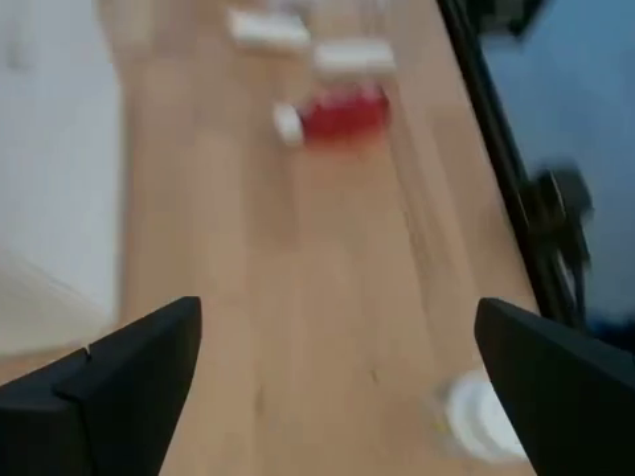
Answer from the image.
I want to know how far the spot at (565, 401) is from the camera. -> Around 0.076 m.
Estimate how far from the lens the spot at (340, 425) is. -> Around 0.316 m.
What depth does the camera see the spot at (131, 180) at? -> Around 0.384 m.
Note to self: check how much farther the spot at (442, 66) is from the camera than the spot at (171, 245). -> Around 0.118 m.
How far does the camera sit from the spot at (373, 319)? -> Around 0.353 m.
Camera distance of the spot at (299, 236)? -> Around 0.379 m.
